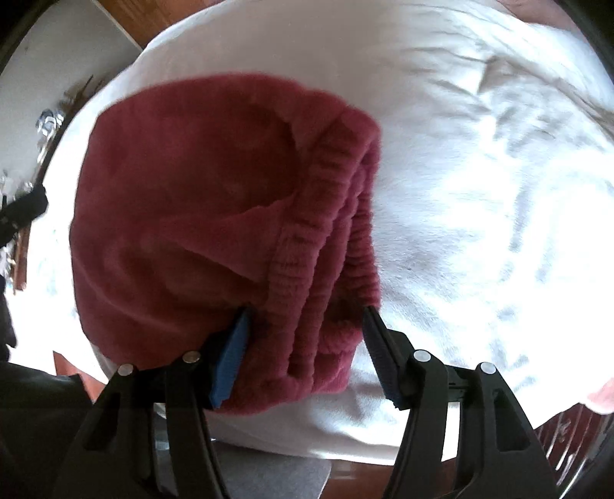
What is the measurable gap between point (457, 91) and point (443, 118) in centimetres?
5.6

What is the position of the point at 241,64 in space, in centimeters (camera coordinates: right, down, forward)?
(-11.1, -32.6, 30.2)

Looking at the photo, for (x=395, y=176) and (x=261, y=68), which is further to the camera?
(x=261, y=68)

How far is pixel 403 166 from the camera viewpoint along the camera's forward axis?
21.1cm

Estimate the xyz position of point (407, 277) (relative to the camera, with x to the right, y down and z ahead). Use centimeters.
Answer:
(8.7, 2.0, 19.0)

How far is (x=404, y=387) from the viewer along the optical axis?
0.214 ft

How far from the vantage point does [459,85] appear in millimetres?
197

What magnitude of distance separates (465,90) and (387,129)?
0.134 meters

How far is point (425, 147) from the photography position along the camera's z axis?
0.205 m

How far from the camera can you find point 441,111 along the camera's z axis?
20.4 cm

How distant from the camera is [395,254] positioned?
19.7cm

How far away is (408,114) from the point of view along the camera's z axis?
224mm

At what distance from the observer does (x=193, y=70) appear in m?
0.324

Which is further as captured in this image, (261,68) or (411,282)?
(261,68)

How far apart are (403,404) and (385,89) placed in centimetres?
32.6

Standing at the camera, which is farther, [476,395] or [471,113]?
[471,113]

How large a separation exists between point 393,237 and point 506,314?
138 mm

